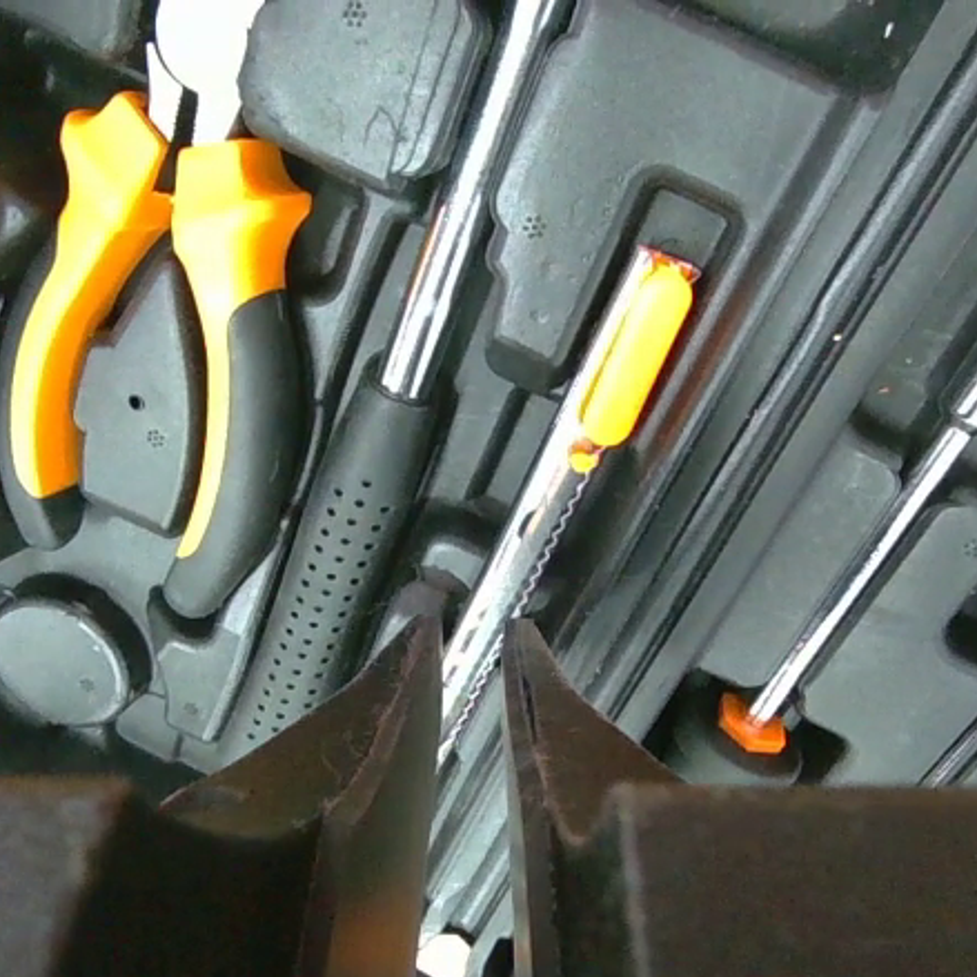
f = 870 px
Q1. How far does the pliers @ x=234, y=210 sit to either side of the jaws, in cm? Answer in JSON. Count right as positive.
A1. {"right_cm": -3.7}

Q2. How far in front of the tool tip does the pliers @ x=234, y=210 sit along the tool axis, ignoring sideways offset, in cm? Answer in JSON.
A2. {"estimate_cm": 4.6}

